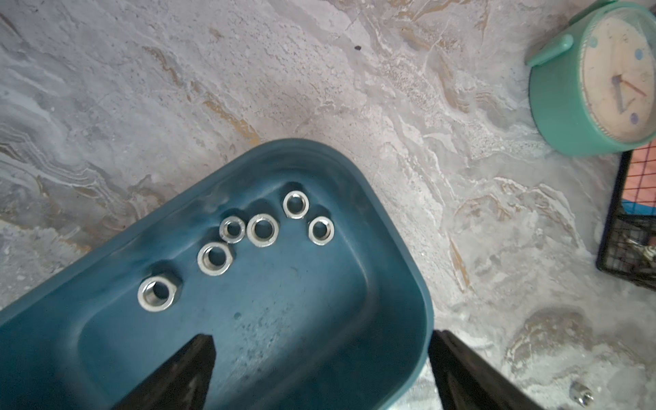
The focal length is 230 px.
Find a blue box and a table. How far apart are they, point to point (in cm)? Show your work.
Blue box: at (397, 244), depth ≈ 13.9 cm
Table: at (178, 89), depth ≈ 17.3 cm
Gap across the image ≈ 18.6 cm
Depth gap = 17.3 - 13.9 = 3.4 cm
Total distance = √(gap across the image² + depth gap²) = √(18.6² + 3.4²) = 18.9 cm
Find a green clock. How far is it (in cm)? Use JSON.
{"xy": [585, 89], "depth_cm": 19.6}
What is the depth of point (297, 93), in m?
0.189
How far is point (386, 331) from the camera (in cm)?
17.5
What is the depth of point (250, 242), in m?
0.183
